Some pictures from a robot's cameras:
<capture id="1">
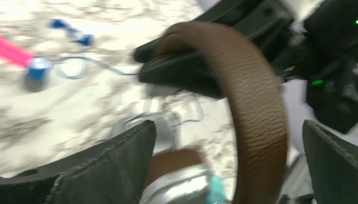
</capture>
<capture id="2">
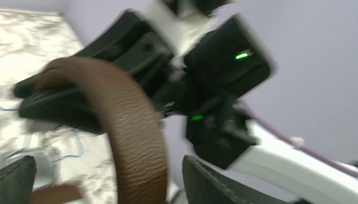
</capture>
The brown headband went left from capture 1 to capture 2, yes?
yes
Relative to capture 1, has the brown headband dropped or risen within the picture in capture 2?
dropped
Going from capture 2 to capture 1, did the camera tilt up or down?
down
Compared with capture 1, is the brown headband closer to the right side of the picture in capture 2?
no
